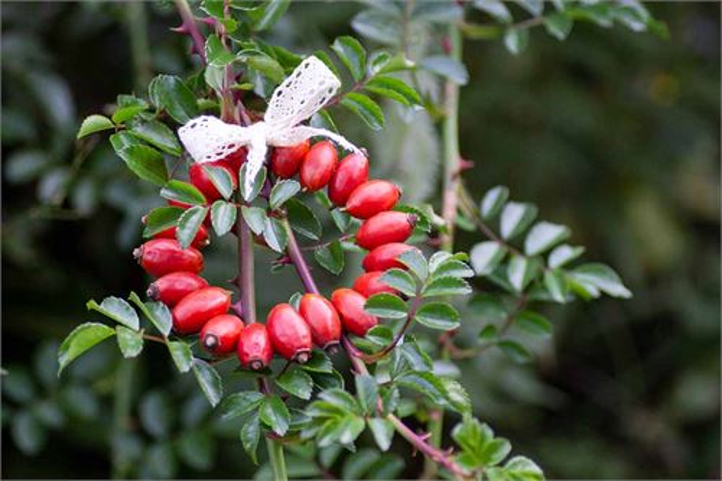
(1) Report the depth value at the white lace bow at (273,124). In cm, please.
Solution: 49.0 centimetres
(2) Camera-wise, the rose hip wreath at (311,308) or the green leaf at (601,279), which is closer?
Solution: the rose hip wreath
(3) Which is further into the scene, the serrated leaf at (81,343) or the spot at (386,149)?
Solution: the spot at (386,149)
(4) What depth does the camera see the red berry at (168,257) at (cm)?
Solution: 48.2 centimetres
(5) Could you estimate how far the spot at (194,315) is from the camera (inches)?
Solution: 18.6 inches
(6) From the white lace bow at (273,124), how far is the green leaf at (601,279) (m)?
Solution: 0.184 metres
